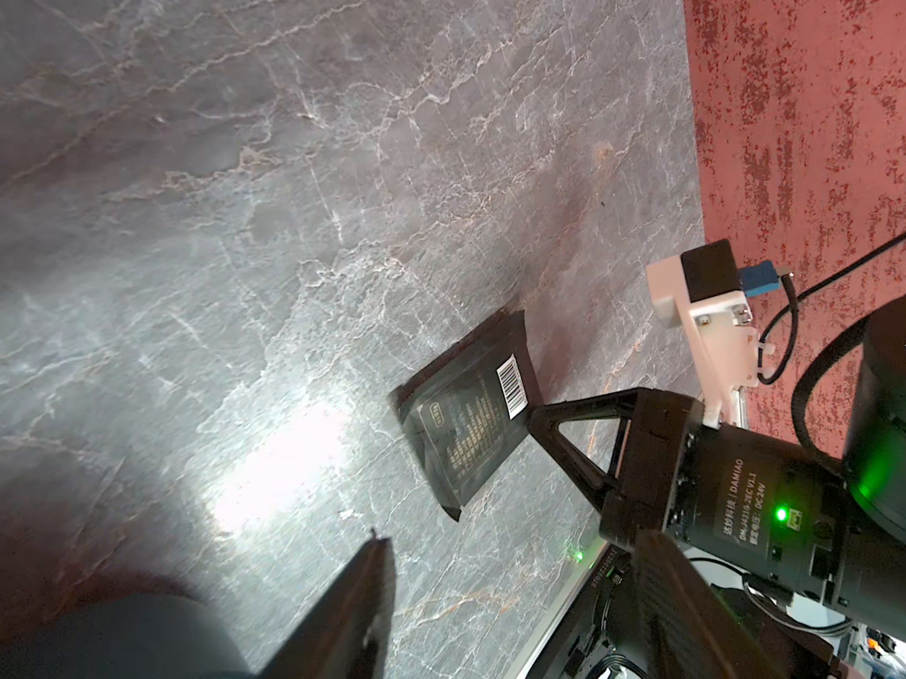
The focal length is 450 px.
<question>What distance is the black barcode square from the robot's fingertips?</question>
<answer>It measures 6.5 inches.</answer>
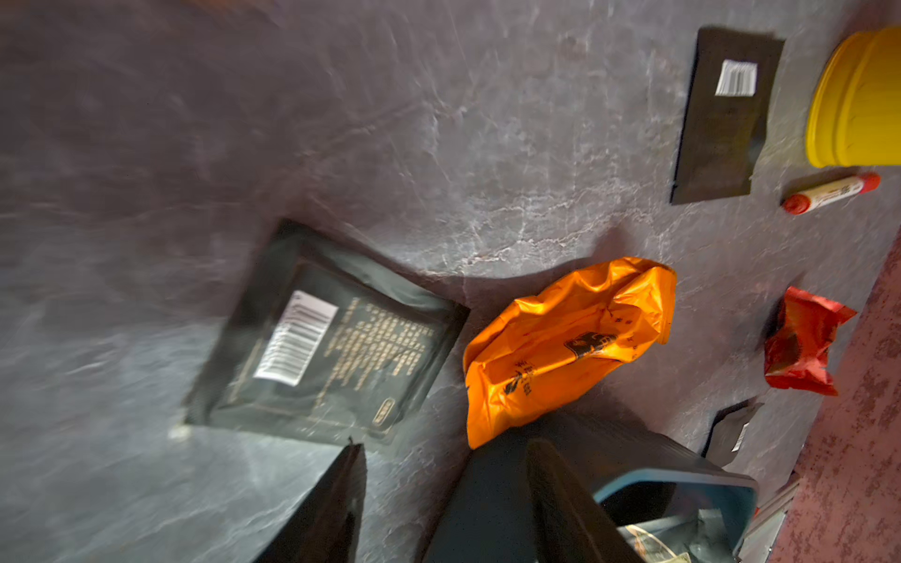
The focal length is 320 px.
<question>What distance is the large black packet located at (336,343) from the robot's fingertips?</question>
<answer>It measures 2.5 inches.</answer>
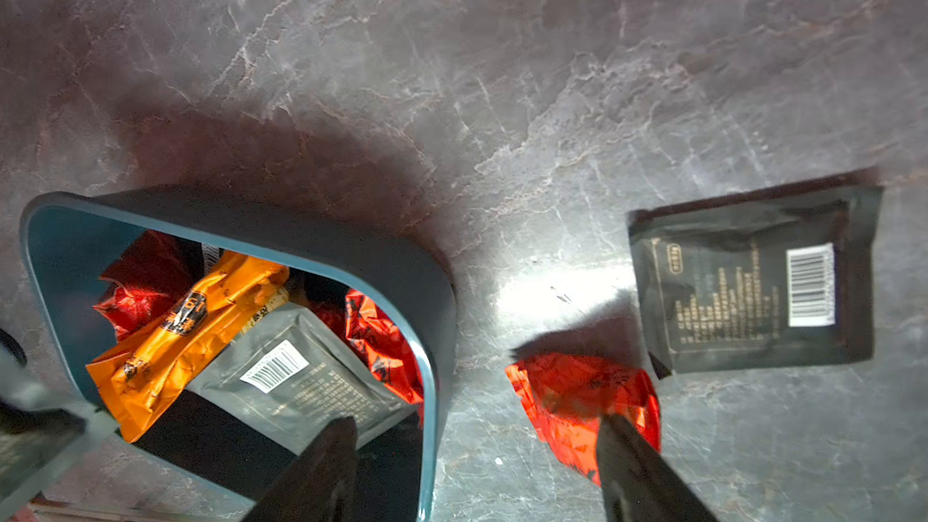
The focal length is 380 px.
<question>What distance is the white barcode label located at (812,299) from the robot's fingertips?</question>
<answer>It measures 6.4 inches.</answer>
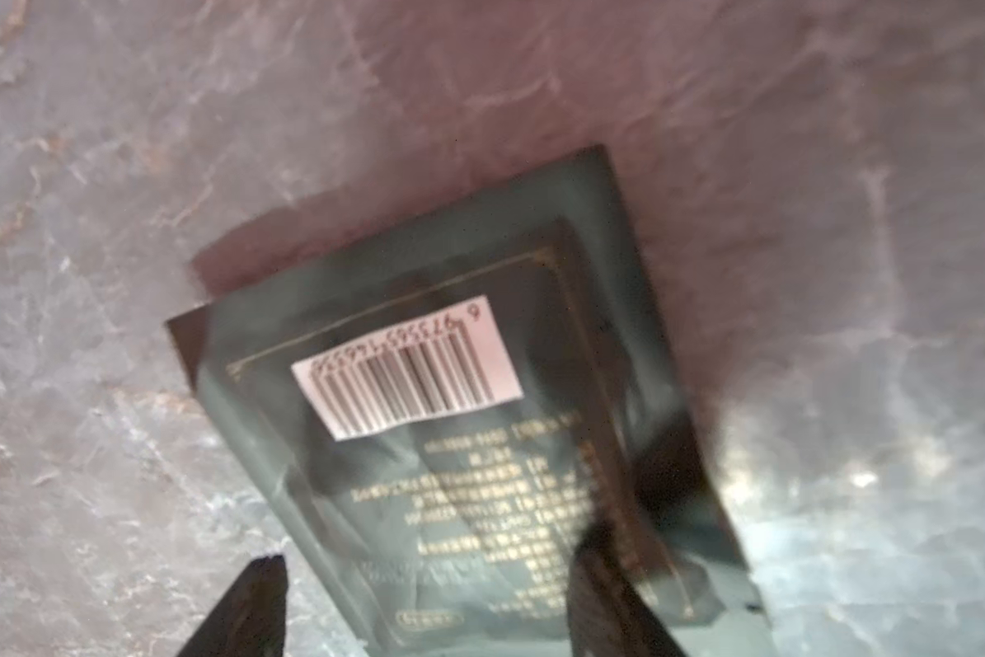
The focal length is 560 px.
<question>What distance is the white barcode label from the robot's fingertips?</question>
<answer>It measures 1.4 inches.</answer>
